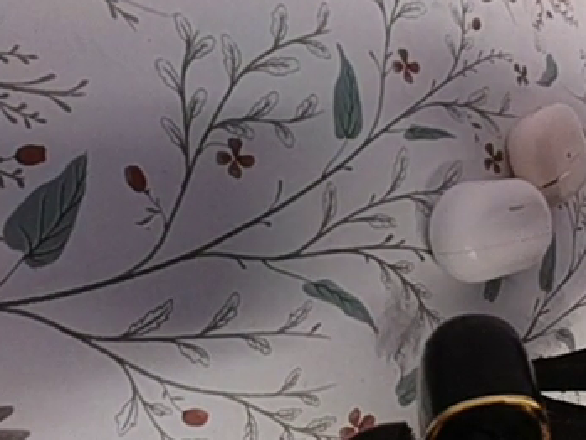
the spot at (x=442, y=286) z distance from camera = 22.2 cm
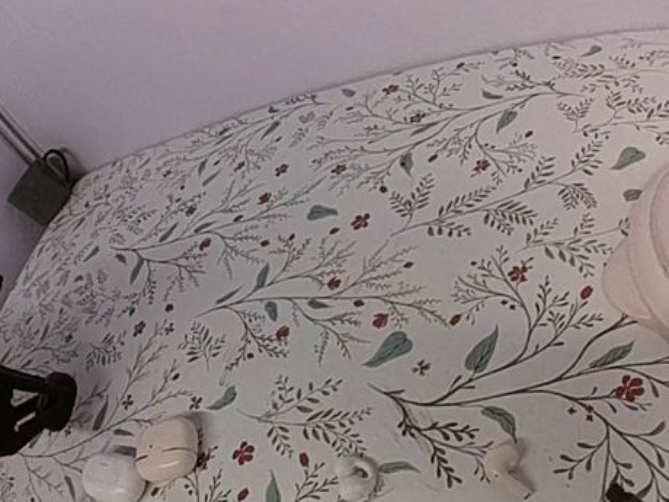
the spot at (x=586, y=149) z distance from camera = 34.3 cm
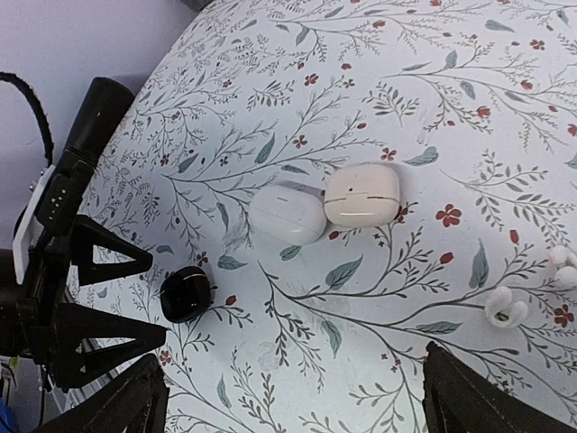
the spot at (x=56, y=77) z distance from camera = 42.8 cm
